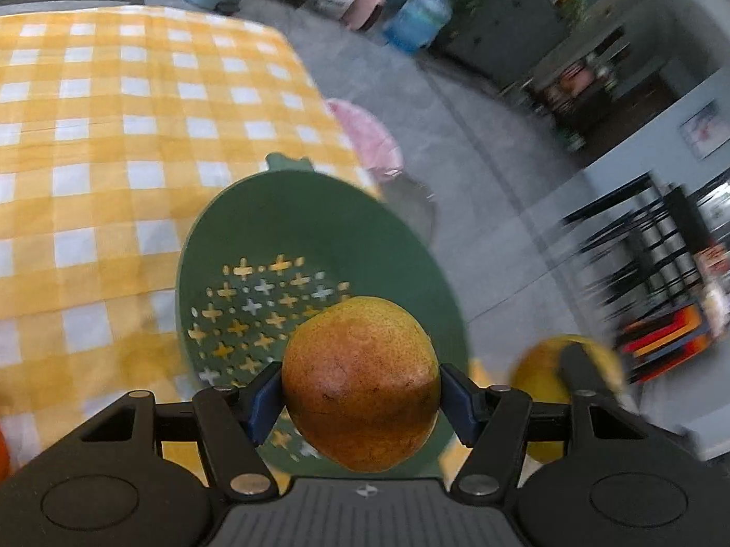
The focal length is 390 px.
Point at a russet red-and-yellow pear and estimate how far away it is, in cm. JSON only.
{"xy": [361, 383], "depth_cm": 11.5}
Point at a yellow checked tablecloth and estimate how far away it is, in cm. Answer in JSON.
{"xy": [78, 104], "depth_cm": 21.8}
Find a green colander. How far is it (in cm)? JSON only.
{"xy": [311, 239], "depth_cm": 24.2}
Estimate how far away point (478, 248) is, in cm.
134.5
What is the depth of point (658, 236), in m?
2.206
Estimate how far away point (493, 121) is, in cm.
237.4
